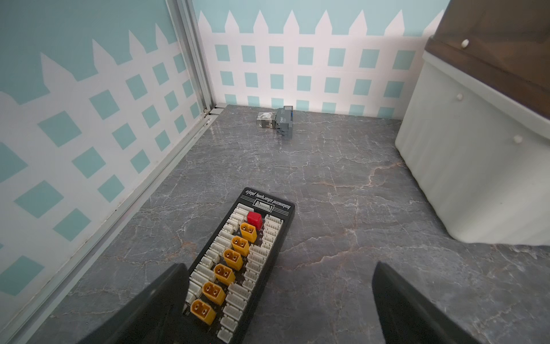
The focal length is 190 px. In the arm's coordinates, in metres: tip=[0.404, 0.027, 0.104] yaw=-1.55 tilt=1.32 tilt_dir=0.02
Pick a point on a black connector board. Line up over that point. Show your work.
Black connector board: at (276, 209)
Spot straight below the gripper: (279, 326)
Offset right in the image ≈ -0.002 m
Offset up in the image ≈ 0.095 m
Image right, in the arm's axes = (cos(yaw), sin(yaw)) = (cos(-1.55), sin(-1.55)) = (0.021, -1.000)
Image up, in the arm's axes = (-sin(yaw), cos(yaw)) = (1.000, 0.021)
Move = offset right × image right + offset up × image up = -0.002 × (0.021, -1.000) + 0.095 × (1.000, 0.021) = (0.095, 0.004) m
Goal = tip + move = (0.404, 0.027) + (0.095, 0.004) = (0.499, 0.031) m
Distance to move = √(0.095² + 0.004²) = 0.095 m
Lined up to begin with (within 0.02 m)? 0.095 ≥ 0.02, so no
